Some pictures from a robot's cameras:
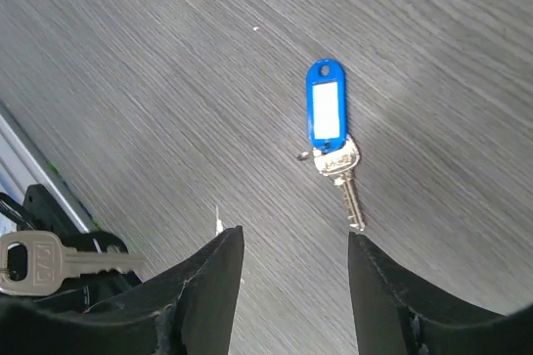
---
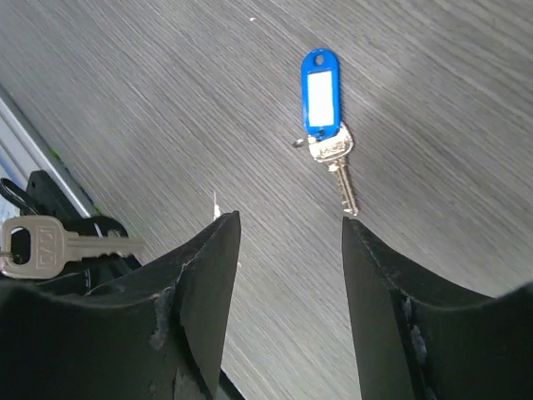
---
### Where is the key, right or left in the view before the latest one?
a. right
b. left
b.

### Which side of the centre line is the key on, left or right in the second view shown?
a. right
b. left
b.

